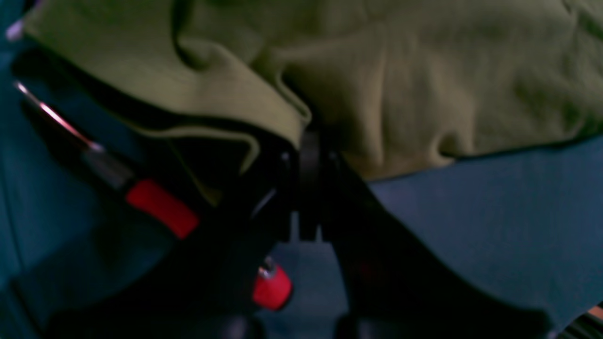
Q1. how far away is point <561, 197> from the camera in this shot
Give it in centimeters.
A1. 14.4 cm.

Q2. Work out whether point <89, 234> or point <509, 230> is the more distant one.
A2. Point <509, 230>.

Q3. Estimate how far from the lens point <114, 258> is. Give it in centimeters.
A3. 11.3 cm.

